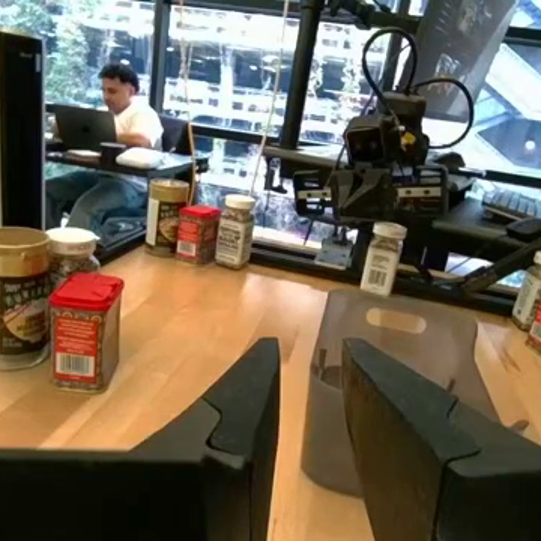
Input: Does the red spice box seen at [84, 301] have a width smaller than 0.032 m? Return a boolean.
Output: false
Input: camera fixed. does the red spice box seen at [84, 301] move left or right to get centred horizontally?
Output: right
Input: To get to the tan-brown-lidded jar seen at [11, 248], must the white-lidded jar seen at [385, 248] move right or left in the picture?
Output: left
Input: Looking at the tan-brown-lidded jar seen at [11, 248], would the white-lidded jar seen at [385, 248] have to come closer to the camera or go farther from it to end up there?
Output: closer
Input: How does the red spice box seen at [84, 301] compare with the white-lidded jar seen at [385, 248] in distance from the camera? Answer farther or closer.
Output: closer
